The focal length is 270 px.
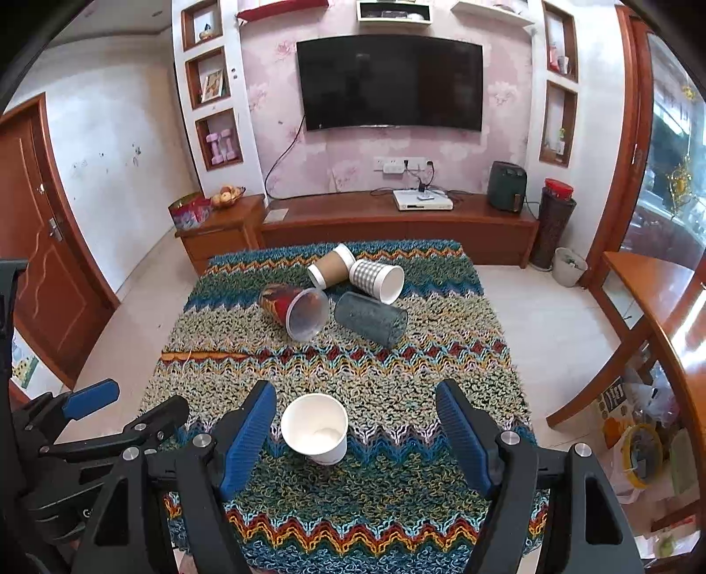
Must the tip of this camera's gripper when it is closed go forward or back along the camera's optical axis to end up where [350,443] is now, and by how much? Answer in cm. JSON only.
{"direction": "forward", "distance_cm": 20.0}

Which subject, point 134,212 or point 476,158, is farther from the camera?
point 134,212

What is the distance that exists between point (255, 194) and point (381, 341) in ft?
5.209

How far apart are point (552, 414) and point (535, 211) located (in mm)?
1339

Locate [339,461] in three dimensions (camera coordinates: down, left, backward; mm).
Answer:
(192, 22, -311)

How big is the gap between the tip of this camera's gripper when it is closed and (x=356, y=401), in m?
0.259

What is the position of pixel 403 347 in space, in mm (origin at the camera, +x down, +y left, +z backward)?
(57, -74, -431)

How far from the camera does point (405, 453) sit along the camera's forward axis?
12.31 inches

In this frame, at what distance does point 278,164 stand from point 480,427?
1854mm

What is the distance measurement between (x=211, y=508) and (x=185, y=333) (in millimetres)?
545

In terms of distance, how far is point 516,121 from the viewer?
1230 mm

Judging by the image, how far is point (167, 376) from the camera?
0.412 meters

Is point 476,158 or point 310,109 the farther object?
point 476,158

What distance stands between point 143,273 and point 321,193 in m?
1.800

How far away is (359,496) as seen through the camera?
0.907ft

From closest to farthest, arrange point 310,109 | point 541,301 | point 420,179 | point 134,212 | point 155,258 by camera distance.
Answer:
point 310,109 < point 541,301 < point 420,179 < point 134,212 < point 155,258

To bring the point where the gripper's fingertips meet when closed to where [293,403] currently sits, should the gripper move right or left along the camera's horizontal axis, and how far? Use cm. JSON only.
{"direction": "left", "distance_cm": 7.2}

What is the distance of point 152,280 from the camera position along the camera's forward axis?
5.985 feet

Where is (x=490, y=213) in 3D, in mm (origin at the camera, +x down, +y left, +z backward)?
(-582, -797, -1409)

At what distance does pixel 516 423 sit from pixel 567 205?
1609mm

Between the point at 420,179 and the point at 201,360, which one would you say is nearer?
the point at 201,360

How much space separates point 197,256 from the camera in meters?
1.439

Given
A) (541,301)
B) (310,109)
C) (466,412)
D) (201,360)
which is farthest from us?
(541,301)

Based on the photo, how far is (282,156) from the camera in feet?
4.936

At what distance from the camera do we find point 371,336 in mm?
425

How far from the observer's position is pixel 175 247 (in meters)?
2.171

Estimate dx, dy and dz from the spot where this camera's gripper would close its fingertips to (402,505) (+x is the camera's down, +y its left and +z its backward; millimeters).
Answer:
(196, -53, -135)
